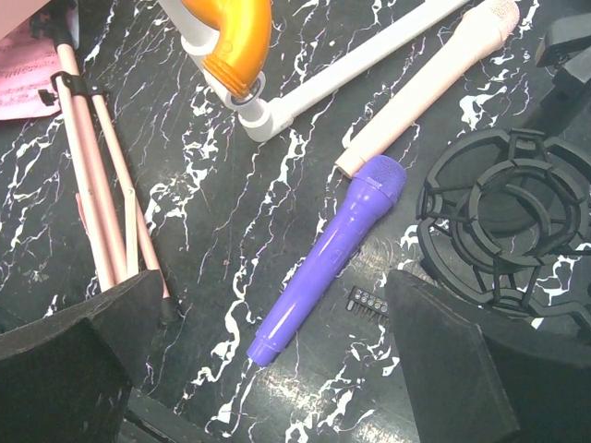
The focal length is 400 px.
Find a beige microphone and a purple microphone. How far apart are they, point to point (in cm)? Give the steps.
Beige microphone: at (488, 22), depth ≈ 38.6 cm
Purple microphone: at (379, 179), depth ≈ 37.1 cm
Offset in the image plane ≈ 19.1 cm
Depth offset = 38.6 - 37.1 = 1.5 cm
Total distance = √(offset in the image plane² + depth offset²) = √(19.1² + 1.5²) = 19.2 cm
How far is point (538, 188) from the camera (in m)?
0.209
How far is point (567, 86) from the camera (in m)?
0.200
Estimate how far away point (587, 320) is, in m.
0.182
